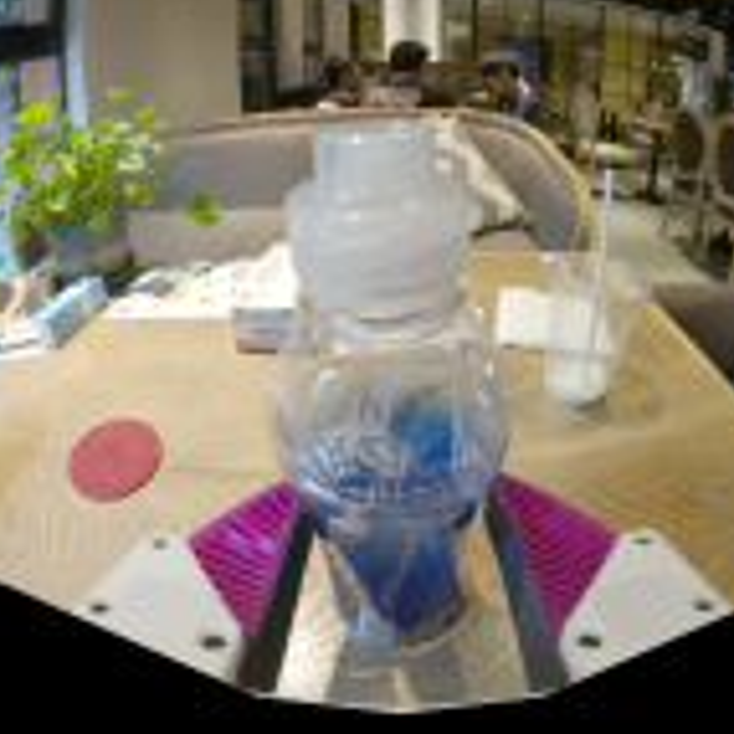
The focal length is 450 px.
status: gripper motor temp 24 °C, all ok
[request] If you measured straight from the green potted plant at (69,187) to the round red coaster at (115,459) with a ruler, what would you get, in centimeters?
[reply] 36.9 cm
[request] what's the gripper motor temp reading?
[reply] The gripper motor is at 24 °C.
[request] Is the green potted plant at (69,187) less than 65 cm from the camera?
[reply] yes
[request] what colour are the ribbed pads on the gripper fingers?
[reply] purple / magenta
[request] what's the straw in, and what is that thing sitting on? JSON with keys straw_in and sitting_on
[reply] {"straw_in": "clear plastic cup", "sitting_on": "wooden table"}
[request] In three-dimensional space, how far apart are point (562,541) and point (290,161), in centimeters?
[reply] 147.8 cm
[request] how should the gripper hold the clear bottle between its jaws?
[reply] gently, keep it upright
